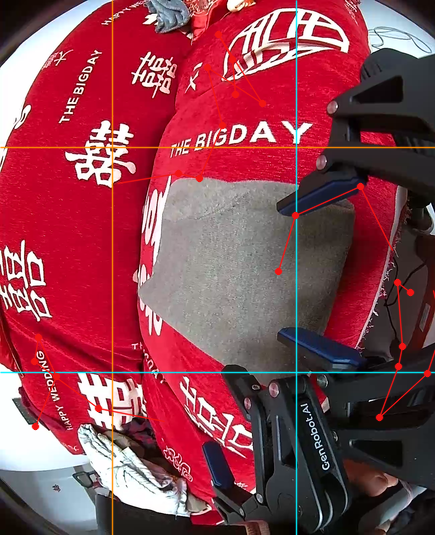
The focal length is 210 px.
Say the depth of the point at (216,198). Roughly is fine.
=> 20 centimeters.
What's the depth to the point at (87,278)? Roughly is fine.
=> 46 centimeters.
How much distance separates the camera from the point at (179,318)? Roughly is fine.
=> 26 centimeters.
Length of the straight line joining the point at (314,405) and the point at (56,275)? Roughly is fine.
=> 62 centimeters.
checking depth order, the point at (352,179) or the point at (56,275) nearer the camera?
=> The point at (352,179).
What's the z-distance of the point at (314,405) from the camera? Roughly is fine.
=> 7 centimeters.
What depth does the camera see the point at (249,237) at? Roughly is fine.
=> 18 centimeters.
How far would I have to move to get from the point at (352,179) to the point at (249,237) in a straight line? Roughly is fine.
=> 12 centimeters.
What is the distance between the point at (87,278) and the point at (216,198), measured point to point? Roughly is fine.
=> 46 centimeters.
